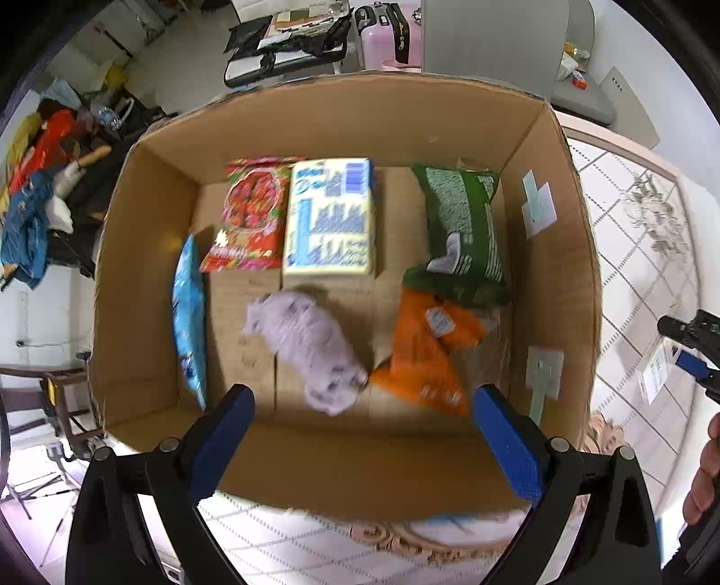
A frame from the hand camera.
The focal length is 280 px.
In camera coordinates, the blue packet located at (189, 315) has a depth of 21 cm.
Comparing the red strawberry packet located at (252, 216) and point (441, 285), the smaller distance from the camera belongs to point (441, 285).
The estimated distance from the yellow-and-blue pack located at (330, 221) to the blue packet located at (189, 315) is 15 cm.
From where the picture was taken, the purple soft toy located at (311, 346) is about 18 cm away.
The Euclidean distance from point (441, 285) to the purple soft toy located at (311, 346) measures 10 cm.
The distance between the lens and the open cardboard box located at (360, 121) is 16 cm.
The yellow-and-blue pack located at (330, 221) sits 18 cm from the camera.
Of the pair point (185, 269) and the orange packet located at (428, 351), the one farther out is point (185, 269).
